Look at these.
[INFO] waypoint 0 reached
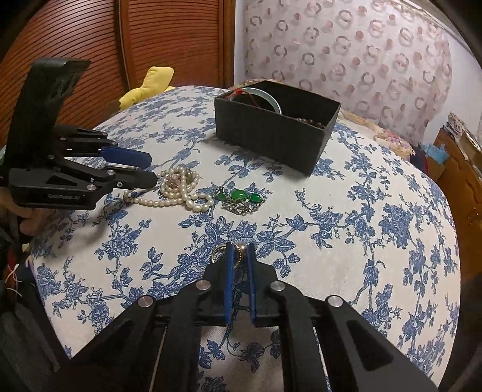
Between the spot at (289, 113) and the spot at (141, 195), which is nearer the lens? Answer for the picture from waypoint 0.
spot at (141, 195)
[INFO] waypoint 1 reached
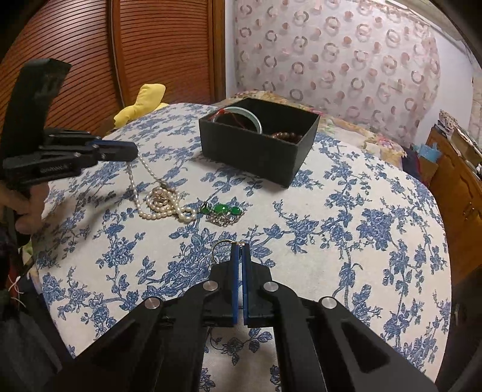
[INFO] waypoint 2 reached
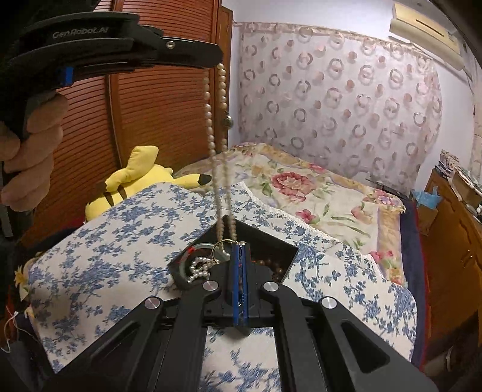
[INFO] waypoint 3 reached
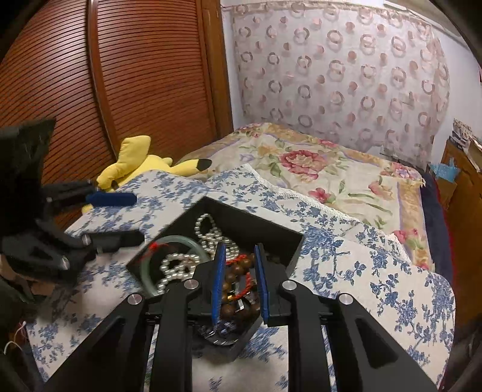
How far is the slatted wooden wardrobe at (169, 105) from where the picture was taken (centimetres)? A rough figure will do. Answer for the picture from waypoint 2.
89
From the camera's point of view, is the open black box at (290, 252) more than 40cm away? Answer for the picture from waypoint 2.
No
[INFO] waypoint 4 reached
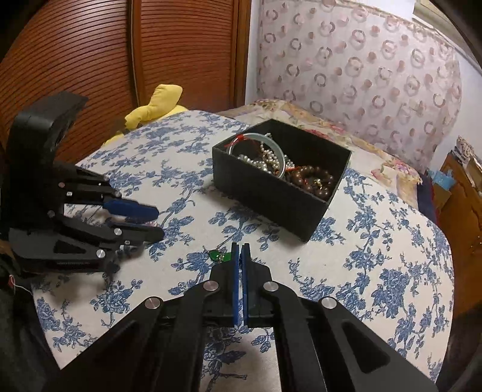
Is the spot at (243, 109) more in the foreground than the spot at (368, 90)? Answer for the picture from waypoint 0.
Yes
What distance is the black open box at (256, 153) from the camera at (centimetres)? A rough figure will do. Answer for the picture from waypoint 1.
20
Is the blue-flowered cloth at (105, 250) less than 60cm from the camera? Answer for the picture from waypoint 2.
Yes
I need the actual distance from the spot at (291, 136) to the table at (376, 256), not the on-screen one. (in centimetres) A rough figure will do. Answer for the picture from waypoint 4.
20
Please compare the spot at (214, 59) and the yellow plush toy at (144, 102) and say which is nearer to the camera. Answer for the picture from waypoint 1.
yellow plush toy at (144, 102)
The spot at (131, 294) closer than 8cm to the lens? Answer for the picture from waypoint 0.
No
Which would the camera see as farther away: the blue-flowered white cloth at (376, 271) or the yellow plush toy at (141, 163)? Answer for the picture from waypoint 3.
yellow plush toy
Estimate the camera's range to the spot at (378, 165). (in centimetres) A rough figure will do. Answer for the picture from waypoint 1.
26
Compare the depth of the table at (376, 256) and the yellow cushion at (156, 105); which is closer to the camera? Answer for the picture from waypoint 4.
table
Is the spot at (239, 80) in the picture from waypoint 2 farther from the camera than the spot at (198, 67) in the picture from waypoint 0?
Yes
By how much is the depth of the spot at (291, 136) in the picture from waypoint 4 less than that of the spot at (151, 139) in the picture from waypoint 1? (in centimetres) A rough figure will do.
5
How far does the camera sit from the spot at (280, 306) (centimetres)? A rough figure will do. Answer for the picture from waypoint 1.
7
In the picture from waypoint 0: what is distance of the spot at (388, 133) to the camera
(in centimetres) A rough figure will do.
90
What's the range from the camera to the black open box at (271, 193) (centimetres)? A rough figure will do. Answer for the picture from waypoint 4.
17
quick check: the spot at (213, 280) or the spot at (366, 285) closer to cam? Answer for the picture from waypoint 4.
spot at (213, 280)
